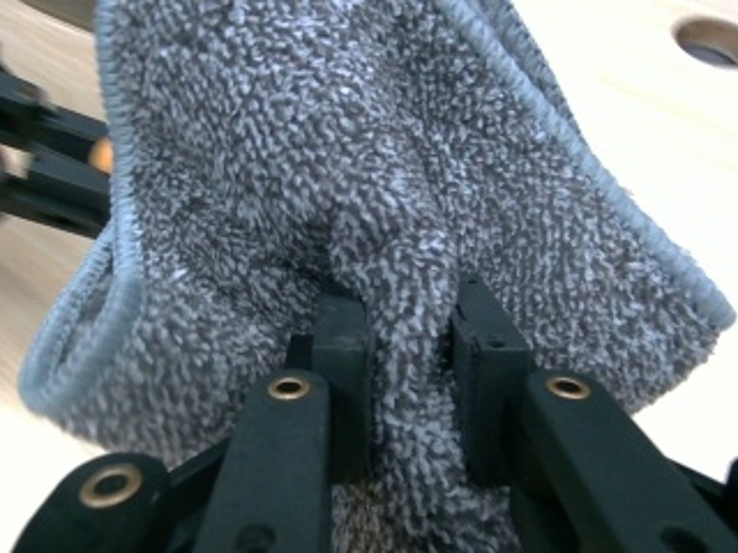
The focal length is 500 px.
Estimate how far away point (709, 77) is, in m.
0.278
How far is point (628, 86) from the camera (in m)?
0.274
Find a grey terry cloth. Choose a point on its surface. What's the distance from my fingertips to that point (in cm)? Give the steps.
Where the fingertips would meet: pixel (393, 314), depth ≈ 11.2 cm
Grey terry cloth: pixel (349, 146), depth ≈ 9.3 cm
Ahead = object depth - fingertip depth = 9.3 - 11.2 = -1.9 cm
Right of the fingertips ≈ -1.0 cm
Down from the fingertips ≈ -3.3 cm
Distance = sqrt(ahead^2 + right^2 + down^2) = sqrt((-1.9)^2 + (-1.0)^2 + (-3.3)^2) = 3.9 cm
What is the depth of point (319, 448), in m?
0.060
